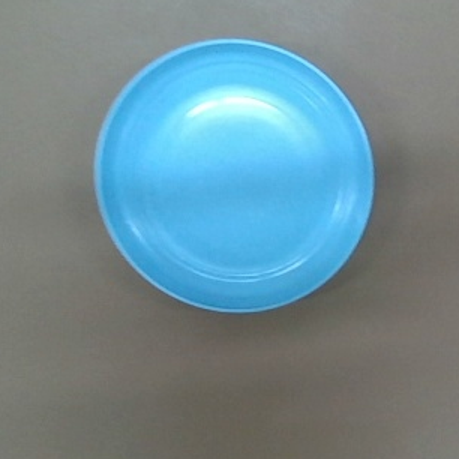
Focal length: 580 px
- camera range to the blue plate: 43.4 cm
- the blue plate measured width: 19.6 cm
